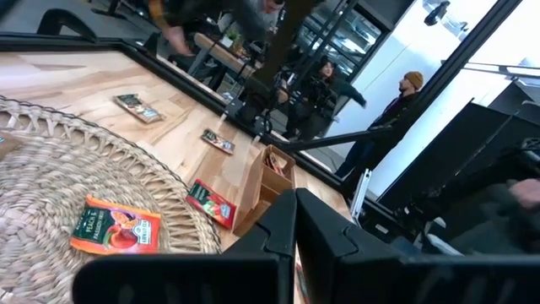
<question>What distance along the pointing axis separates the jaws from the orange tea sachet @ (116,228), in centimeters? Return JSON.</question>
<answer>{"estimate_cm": 12.1}</answer>
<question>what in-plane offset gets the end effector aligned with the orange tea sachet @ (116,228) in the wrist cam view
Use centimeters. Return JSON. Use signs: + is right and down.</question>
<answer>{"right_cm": -15.8, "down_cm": 9.9}</answer>
